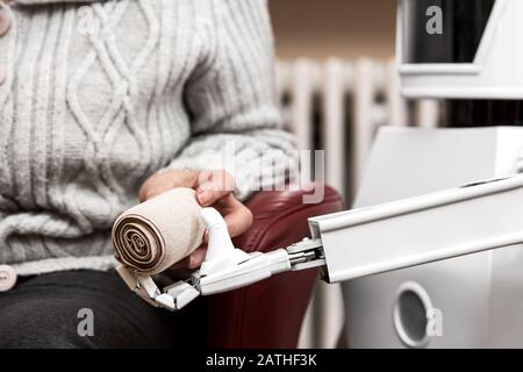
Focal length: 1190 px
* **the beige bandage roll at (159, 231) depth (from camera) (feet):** 4
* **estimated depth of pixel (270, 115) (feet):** 5
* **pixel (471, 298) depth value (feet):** 4
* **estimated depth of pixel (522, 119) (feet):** 4
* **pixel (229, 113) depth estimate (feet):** 5
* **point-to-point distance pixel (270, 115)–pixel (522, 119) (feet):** 1
